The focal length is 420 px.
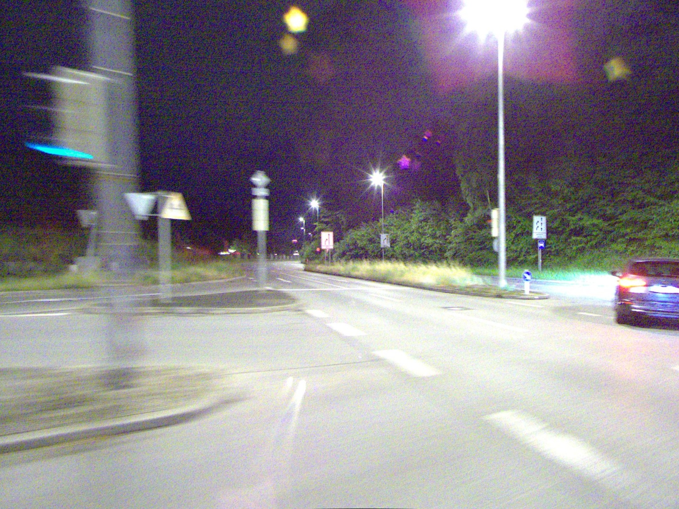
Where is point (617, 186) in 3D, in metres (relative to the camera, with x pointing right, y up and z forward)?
(18.62, 4.37, 26.84)

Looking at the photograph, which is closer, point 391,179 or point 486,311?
point 486,311

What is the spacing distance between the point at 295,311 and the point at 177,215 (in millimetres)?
4587

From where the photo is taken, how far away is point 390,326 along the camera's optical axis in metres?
8.89

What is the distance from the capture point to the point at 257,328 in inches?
337

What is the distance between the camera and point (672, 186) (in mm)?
23143

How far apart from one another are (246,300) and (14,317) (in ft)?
17.1

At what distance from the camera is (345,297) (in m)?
14.5

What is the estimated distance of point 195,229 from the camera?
230ft

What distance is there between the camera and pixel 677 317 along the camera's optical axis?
835cm

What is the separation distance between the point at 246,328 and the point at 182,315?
2425 millimetres

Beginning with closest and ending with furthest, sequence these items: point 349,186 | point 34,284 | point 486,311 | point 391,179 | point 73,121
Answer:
point 73,121
point 486,311
point 34,284
point 391,179
point 349,186

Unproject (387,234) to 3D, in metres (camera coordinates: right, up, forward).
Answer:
(5.79, 2.26, 49.94)

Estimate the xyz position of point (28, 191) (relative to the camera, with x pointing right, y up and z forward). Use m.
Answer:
(-20.16, 3.93, 28.66)

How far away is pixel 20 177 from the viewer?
29.2 meters

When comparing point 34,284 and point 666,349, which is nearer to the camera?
point 666,349

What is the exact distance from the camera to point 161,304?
36.9 ft

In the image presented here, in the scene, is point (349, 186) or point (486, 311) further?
point (349, 186)

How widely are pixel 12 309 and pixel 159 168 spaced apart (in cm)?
505

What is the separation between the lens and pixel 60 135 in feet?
13.9

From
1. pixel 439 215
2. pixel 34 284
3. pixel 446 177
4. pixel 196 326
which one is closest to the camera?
pixel 196 326

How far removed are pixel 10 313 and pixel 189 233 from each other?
63.2 meters

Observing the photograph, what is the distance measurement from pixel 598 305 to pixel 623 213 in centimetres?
1632
